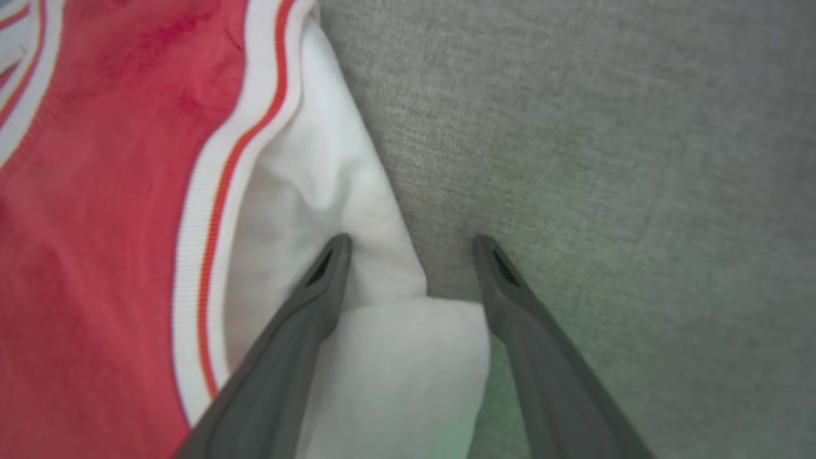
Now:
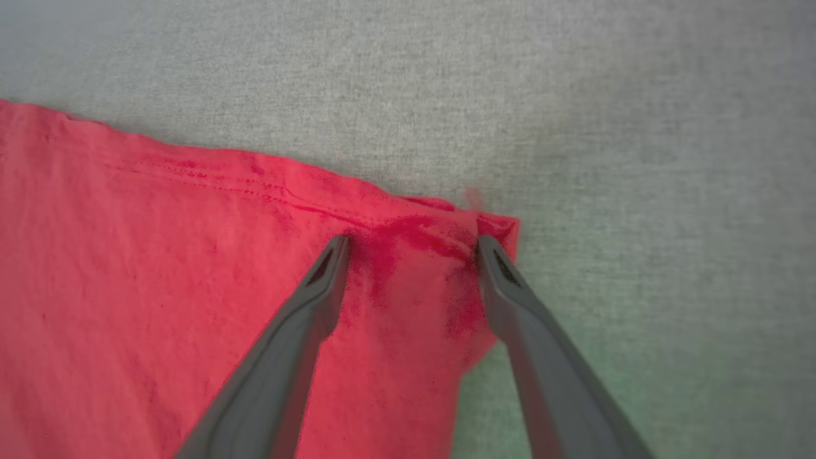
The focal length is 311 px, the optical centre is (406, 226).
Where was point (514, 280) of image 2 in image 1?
on the gripper
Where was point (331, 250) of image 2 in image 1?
on the gripper
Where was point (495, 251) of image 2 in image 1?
on the gripper
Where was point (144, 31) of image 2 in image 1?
out of view
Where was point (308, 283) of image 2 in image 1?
on the gripper
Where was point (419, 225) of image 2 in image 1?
moved
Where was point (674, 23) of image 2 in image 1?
out of view
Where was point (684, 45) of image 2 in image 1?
out of view
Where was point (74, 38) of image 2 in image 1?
out of view
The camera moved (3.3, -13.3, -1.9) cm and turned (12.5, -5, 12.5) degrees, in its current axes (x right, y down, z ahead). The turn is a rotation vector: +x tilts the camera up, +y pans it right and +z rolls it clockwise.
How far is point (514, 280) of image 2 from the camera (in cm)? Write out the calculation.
Same point in image 1: it moves with the camera, so can't triangulate
Estimated depth: about 8.8 cm
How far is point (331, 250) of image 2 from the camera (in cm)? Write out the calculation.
Same point in image 1: it moves with the camera, so can't triangulate
Estimated depth: about 10.1 cm
